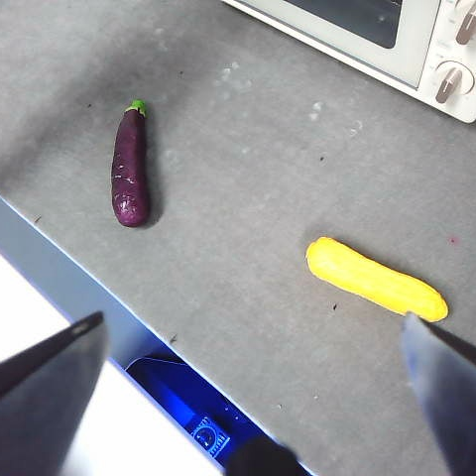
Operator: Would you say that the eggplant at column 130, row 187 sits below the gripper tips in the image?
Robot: No.
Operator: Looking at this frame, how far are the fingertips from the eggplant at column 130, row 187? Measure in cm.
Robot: 36.4 centimetres.
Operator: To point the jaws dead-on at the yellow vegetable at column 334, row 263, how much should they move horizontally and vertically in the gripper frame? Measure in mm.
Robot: Right 73 millimetres; down 97 millimetres.
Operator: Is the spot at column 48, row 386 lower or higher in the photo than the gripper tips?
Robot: Lower.
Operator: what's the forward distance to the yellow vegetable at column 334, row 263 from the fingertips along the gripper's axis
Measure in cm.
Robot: 25.5 centimetres.
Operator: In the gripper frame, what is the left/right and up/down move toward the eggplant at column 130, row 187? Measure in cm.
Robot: Left 12.9 centimetres; down 4.9 centimetres.
